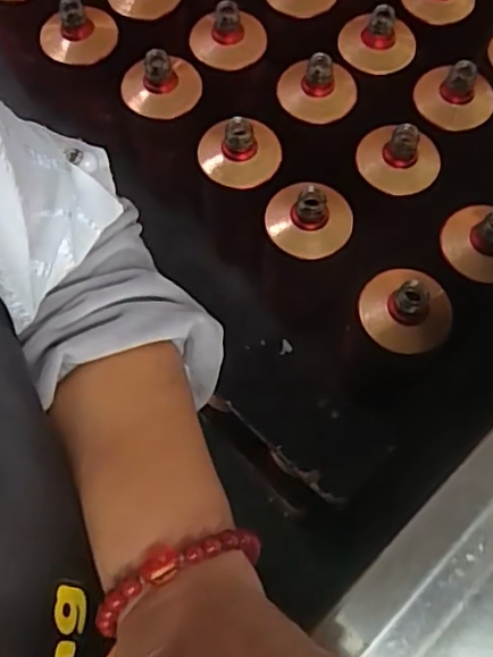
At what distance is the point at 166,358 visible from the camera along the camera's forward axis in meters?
0.319

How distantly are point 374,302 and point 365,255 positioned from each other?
119mm

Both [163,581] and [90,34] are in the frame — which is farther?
[90,34]

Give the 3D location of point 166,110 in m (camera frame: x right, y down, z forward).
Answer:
(-0.081, -0.224, 0.683)

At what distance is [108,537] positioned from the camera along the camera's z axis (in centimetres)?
26.0

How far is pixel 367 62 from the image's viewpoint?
684mm

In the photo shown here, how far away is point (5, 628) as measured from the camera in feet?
0.738

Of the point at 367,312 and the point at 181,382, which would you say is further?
the point at 367,312

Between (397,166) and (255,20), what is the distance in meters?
0.232

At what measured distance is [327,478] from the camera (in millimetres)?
698

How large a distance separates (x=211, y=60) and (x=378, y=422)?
1.360 feet

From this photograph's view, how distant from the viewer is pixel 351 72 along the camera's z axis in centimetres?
68.8

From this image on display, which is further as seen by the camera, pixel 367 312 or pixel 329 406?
pixel 329 406

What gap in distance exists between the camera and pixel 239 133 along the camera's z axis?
1.994 feet

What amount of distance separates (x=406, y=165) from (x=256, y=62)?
0.644ft

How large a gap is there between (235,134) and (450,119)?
0.220m

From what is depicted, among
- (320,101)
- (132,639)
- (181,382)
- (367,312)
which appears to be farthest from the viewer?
(320,101)

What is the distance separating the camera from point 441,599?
330 millimetres

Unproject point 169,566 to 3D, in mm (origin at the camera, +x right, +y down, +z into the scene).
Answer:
(-27, 85, 244)

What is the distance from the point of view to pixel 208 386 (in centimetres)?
36.8

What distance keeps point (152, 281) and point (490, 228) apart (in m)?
0.371

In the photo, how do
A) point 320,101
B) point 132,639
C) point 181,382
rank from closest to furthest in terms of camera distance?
point 132,639
point 181,382
point 320,101

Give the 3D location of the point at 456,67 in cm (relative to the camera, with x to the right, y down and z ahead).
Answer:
(20.4, -25.5, 64.3)
